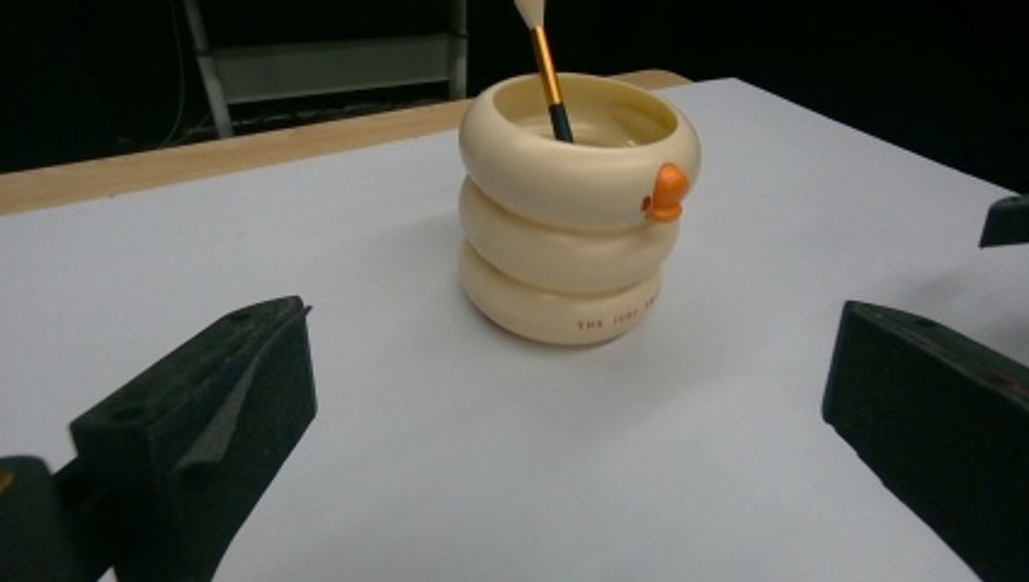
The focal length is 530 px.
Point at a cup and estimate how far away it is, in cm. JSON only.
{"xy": [569, 204], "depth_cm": 19.3}
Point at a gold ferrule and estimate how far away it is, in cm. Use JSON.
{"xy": [552, 90], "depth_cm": 22.3}
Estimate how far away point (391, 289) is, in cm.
27.1
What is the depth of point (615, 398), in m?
0.228
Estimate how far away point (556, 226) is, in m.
0.202
